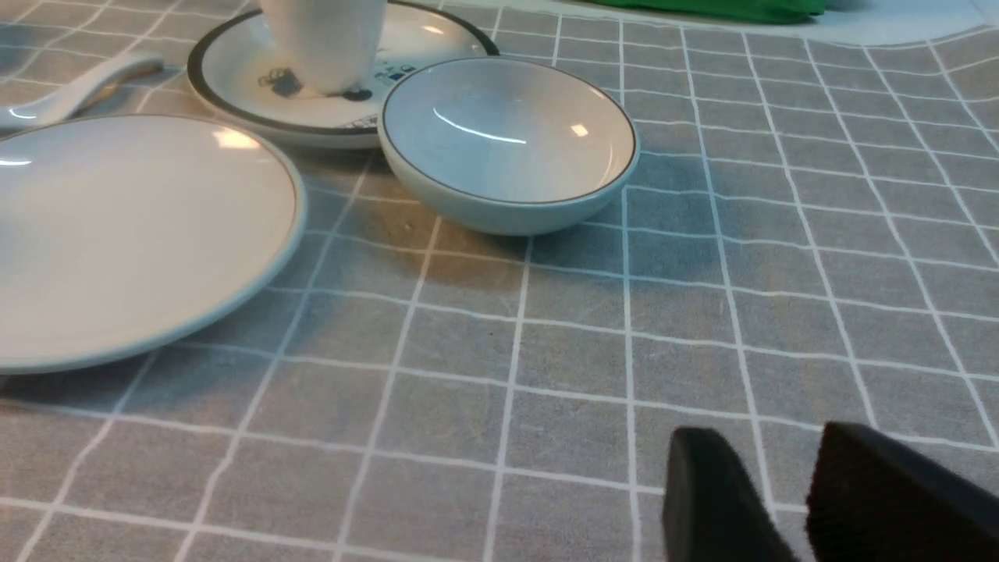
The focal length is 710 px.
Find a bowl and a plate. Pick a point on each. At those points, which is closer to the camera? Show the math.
Bowl: at (511, 147), depth ≈ 39.2 cm
Plate: at (154, 204), depth ≈ 34.7 cm
Comparison: 34.7 < 39.2
Closer to the camera: plate
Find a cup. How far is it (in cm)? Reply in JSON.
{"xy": [324, 30], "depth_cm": 40.1}
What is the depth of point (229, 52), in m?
0.452
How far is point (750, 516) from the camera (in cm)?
8.7
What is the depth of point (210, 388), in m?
0.276
